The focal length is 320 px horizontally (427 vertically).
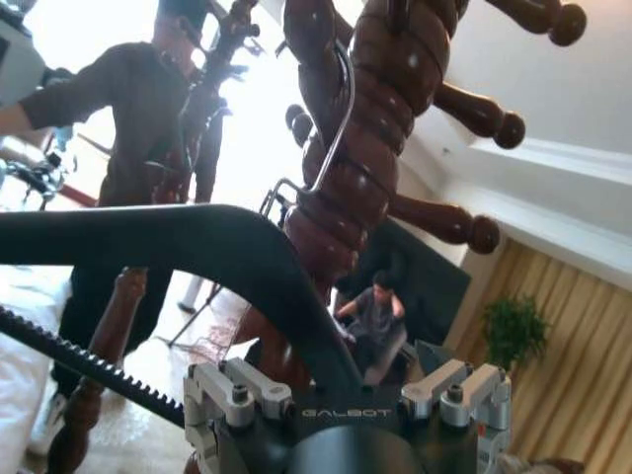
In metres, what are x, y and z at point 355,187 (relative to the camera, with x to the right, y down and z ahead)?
(0.030, -0.037, 0.279)

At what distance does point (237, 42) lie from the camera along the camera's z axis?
1026 millimetres

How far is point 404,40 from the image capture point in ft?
0.89

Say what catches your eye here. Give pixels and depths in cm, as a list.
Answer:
- turned wooden coat stand [359,148]: 27.6 cm

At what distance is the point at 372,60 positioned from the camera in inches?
10.92

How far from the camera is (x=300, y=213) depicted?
0.29 metres

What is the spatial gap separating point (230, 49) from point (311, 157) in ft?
2.89

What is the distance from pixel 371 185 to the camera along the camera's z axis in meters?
0.28

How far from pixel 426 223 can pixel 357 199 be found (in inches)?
3.27

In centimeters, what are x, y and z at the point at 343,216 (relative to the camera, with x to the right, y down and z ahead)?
(2.0, -1.8, 28.9)

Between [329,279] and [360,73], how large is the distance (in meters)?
0.14

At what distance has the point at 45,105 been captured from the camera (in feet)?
3.81

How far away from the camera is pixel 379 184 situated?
0.28 meters

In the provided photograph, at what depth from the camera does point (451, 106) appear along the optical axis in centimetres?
32.9

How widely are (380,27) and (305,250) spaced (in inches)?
6.24
